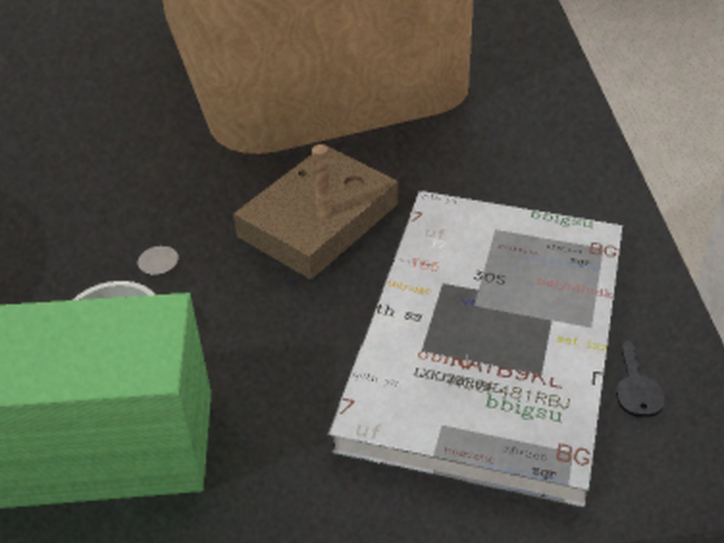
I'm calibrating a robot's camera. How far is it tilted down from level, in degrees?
46

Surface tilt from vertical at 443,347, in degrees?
90

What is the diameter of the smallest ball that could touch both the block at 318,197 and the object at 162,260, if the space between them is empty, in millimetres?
39

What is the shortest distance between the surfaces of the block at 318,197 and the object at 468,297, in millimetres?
15

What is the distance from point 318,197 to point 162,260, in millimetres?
108

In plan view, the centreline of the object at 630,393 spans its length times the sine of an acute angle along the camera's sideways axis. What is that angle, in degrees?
3

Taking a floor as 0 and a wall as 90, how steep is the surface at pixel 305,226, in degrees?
0

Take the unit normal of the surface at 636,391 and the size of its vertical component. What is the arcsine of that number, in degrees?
90

